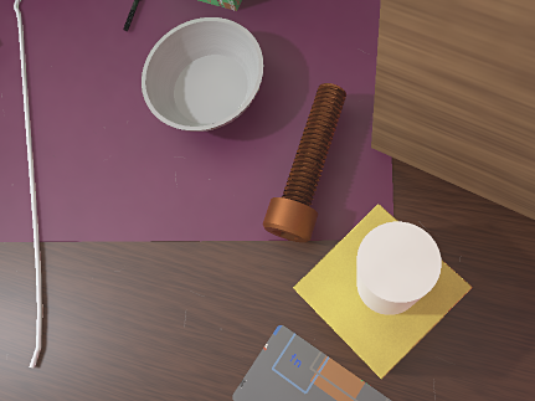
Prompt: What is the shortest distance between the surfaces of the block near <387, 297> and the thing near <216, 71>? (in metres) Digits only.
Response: 0.110

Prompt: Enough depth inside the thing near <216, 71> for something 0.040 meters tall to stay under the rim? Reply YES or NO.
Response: NO

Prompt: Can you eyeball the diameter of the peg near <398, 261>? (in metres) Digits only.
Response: 0.030

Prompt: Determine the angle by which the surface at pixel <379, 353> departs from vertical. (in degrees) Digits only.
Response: 90

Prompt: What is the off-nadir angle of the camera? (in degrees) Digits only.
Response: 20

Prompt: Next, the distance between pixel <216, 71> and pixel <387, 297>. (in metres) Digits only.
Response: 0.234

